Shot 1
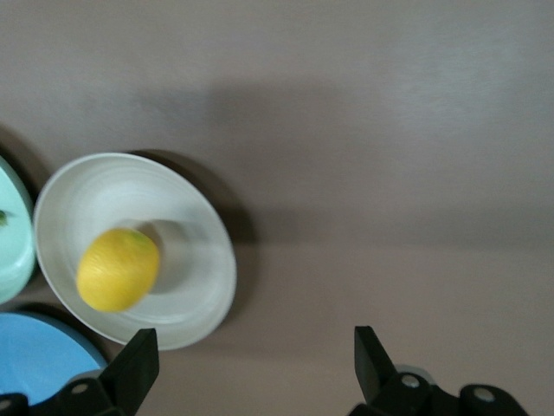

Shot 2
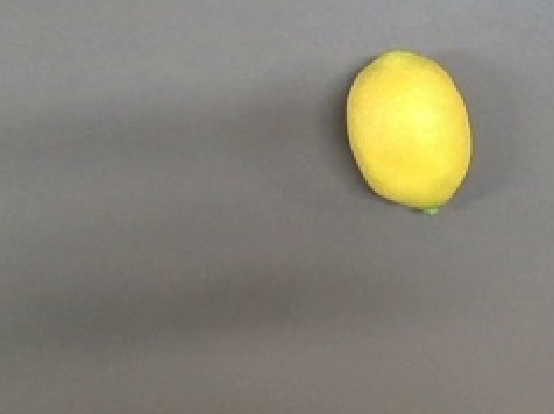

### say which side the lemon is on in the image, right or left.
Right

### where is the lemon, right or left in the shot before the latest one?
Left

